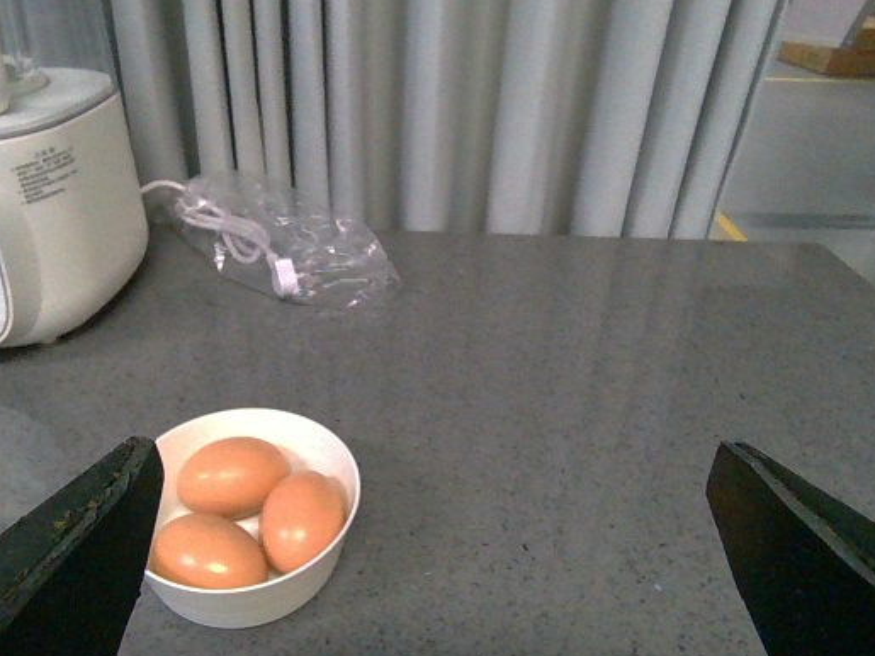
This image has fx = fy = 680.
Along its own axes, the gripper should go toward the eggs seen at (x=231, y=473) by 8 centimeters left and 18 centimeters down.
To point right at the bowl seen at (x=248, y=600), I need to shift 6 centimeters left and 19 centimeters down.
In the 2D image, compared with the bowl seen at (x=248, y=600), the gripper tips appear higher.
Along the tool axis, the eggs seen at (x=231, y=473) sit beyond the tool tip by 18 centimeters.
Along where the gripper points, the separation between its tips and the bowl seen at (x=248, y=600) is 11 centimeters.
